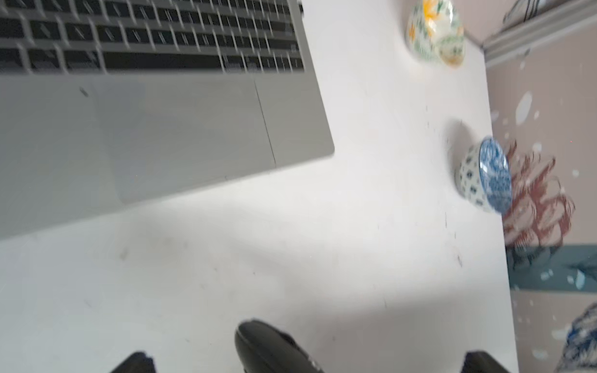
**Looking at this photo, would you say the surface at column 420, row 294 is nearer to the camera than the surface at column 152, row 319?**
No

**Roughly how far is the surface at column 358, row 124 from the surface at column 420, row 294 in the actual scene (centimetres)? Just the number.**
23.4

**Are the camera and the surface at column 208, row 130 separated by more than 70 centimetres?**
No

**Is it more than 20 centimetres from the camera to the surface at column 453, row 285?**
Yes

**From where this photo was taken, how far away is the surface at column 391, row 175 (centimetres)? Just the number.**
44.2

